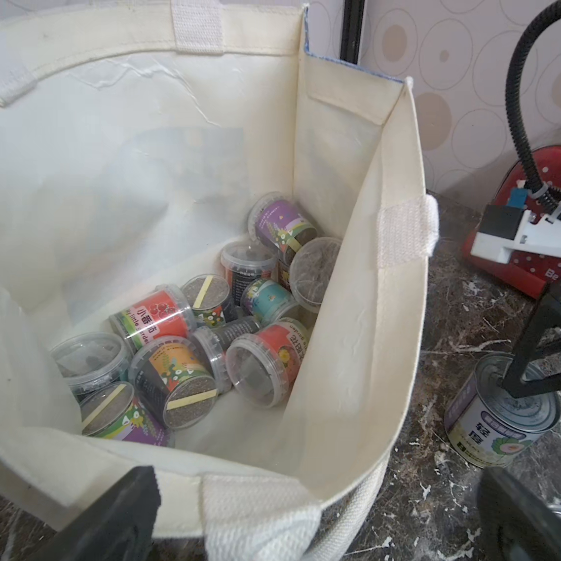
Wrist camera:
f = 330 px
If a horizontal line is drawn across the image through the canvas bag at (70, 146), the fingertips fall below it.
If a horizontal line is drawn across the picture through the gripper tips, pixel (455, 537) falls below it.
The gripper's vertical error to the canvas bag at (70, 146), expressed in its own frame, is 0.070 m up.
